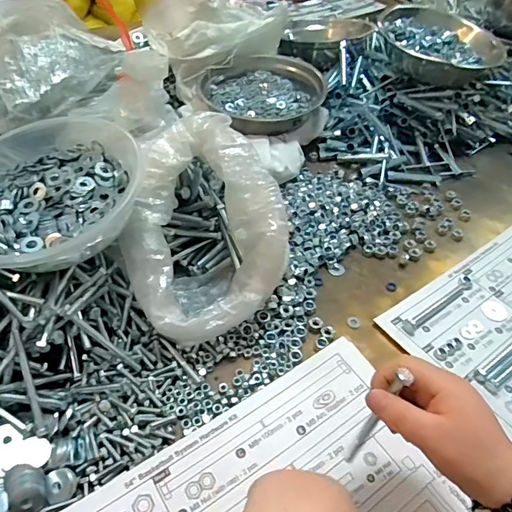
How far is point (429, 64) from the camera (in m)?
0.787
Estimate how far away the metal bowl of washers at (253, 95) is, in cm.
77.9
